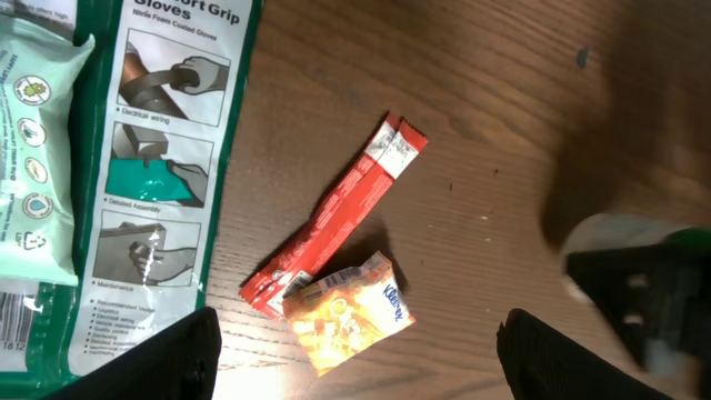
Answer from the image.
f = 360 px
Operator: The pale green pack near <42, 60> is the target. How far do I shift sideways and vertically to align (metres)?
Robot: Left 0.138 metres / up 0.058 metres
Operator: How far does the barcode near <16, 312> sit to either side of the jaws (metres)?
Robot: Left 0.181 metres
Operator: With 0.05 metres more along my pointing direction, would I still be short of the barcode near <16, 312>?
Robot: Yes
Operator: If the hand keeps moving straight where it points, how far until the fingertips are level with the pale green pack near <42, 60> (metres)?
Robot: 0.096 metres
